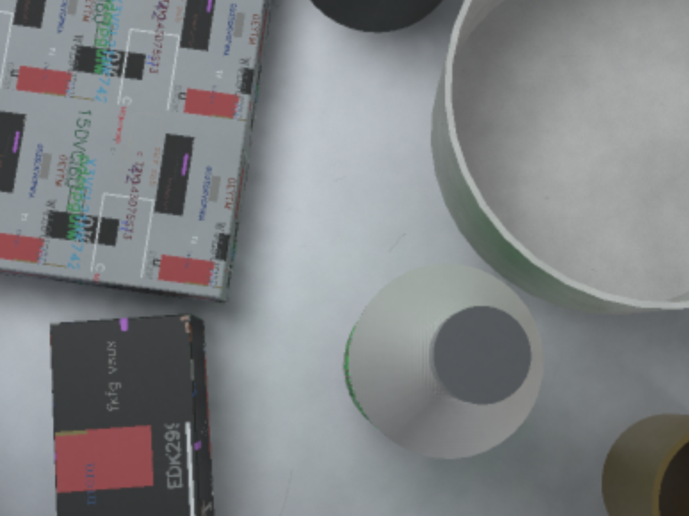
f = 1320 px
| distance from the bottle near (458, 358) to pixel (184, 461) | 25.3cm |
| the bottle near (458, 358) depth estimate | 40.3cm |
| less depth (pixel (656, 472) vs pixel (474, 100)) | pixel (656, 472) |
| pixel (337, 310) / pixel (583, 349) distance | 13.3cm |
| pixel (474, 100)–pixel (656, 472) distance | 22.7cm |
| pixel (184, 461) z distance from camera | 62.3cm |
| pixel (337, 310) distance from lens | 70.5cm |
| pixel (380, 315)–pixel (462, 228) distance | 20.0cm |
